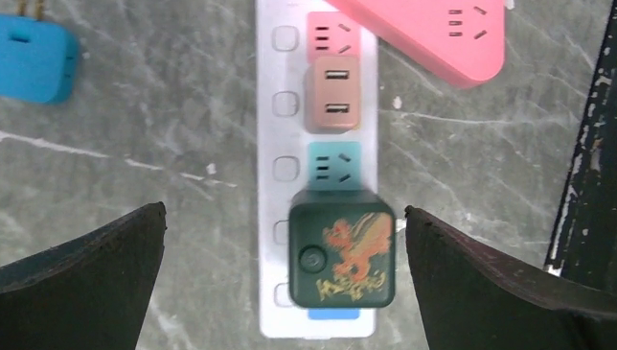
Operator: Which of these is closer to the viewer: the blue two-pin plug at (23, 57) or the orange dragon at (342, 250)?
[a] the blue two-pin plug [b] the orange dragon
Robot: b
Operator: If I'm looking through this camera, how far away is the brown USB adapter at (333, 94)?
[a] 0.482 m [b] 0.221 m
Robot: b
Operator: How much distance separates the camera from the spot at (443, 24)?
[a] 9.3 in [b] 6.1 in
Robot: a
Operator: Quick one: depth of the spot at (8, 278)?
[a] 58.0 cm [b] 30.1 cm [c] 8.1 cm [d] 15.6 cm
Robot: c
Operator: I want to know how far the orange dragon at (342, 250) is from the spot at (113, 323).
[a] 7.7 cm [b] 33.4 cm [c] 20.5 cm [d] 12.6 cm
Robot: d
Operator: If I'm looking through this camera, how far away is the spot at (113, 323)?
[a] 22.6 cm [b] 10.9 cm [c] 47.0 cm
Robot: b
